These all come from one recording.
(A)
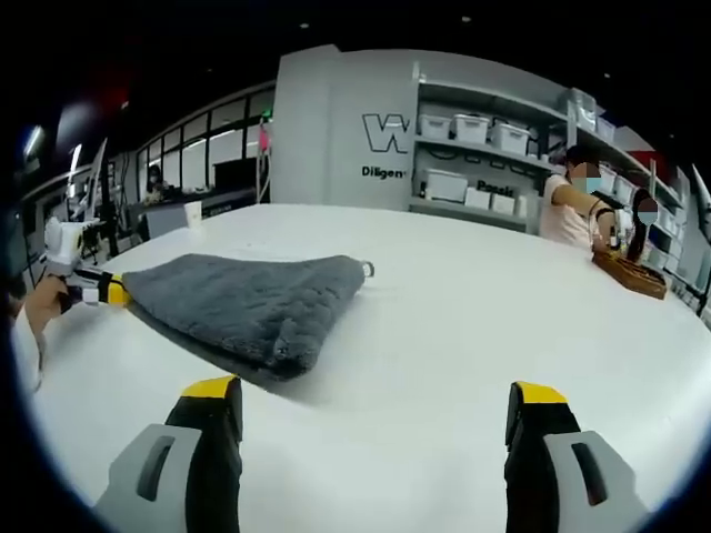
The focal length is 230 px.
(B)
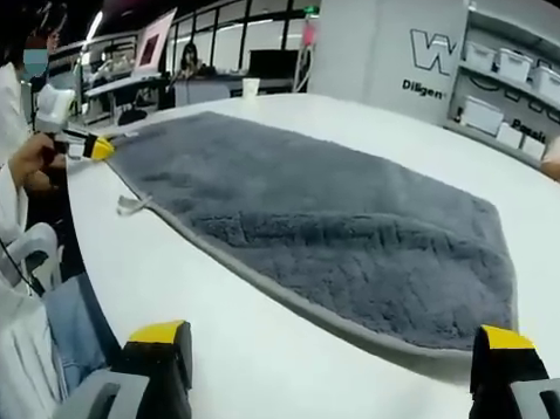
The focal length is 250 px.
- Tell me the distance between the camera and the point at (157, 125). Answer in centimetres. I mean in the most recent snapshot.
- 54.3 centimeters.
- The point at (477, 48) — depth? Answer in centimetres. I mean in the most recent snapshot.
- 127.0 centimeters.
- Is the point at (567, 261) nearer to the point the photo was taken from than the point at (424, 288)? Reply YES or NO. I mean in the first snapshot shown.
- NO.
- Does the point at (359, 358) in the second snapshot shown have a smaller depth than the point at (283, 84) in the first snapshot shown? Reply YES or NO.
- YES.
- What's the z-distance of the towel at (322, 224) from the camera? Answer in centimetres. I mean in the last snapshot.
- 21.1 centimeters.
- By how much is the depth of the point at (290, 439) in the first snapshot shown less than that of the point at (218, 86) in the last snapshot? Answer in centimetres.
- 215.6 centimeters.
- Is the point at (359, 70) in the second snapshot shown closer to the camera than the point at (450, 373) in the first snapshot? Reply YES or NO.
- NO.
